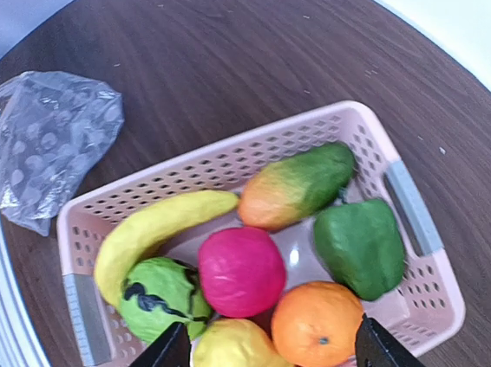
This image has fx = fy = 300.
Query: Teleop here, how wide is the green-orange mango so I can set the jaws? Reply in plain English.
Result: My estimate is 2.2 inches.
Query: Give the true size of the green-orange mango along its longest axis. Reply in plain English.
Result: I'd put the green-orange mango at 4.6 inches.
